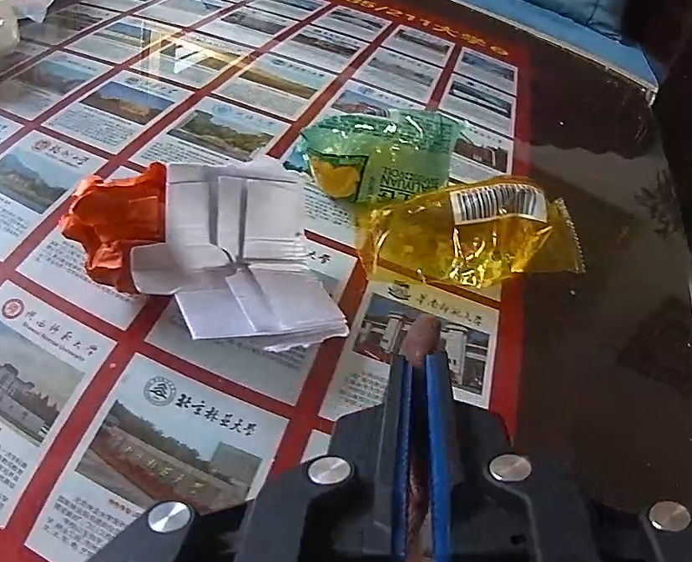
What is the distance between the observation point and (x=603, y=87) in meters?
0.613

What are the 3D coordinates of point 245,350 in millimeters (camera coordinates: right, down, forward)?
(-45, 31, 224)

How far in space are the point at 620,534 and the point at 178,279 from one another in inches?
7.29

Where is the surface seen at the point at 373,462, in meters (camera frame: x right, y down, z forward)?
(0.004, 0.032, 0.085)

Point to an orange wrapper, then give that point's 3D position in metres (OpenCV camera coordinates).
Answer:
(111, 221), at (-0.099, -0.023, 0.199)

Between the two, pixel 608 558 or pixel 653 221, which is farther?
pixel 653 221

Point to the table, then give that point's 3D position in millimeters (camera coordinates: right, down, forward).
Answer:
[599, 288], at (165, 6, 307)

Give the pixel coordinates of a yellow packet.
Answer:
[474, 229]

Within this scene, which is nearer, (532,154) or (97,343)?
(97,343)

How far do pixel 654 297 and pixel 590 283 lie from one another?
0.057 metres

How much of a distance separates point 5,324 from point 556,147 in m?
0.445

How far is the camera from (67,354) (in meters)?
0.199

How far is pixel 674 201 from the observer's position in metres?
0.426

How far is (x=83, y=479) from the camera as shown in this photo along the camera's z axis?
0.166m

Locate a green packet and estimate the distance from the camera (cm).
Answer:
[382,154], 29.0 cm

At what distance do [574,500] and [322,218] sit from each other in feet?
0.786

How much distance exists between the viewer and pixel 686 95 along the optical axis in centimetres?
96.1

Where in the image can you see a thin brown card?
(421,335)

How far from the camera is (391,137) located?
0.286m

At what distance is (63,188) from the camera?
26.4 centimetres

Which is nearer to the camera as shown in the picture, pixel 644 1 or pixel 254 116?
pixel 254 116

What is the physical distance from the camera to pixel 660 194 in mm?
428
